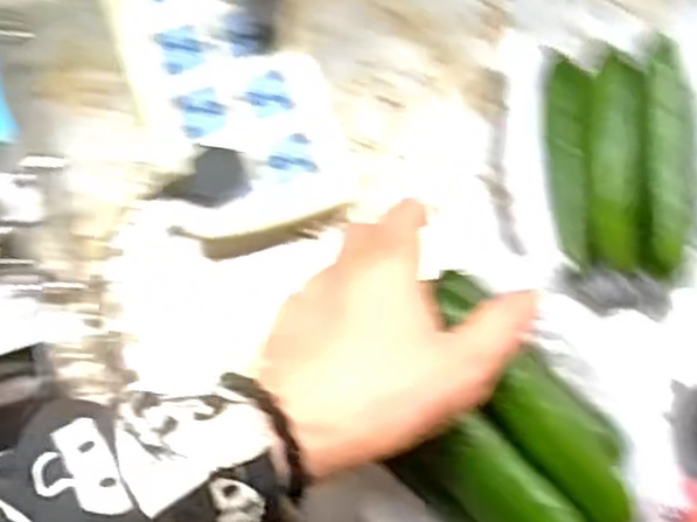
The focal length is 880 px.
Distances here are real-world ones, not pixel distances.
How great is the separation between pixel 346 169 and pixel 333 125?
0.031 metres

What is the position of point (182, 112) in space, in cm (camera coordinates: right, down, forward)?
(-9.3, -8.3, 50.7)

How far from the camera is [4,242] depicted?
0.348 metres

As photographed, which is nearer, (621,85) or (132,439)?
(132,439)

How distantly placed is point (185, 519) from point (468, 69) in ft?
1.215

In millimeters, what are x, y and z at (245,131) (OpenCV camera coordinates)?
(-58, -73, 508)

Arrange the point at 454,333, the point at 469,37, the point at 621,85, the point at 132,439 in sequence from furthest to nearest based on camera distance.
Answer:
the point at 469,37
the point at 621,85
the point at 454,333
the point at 132,439

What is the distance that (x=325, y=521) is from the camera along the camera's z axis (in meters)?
0.478

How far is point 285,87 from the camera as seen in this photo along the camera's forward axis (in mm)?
522

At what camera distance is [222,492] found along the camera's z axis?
284mm

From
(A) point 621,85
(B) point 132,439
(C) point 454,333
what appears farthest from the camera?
(A) point 621,85

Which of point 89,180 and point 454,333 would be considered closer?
point 454,333

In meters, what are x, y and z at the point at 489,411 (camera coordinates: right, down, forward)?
(0.059, 0.063, 0.364)

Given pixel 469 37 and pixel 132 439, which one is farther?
pixel 469 37

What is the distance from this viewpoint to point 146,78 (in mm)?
511

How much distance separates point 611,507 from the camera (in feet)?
1.202

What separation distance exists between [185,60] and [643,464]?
0.370 meters

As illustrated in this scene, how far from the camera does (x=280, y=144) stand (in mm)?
508

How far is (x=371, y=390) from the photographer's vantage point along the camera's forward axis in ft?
1.035

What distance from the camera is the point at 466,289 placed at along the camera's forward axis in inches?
15.22

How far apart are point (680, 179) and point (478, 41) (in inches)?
6.06

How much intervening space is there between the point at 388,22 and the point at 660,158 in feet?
0.632
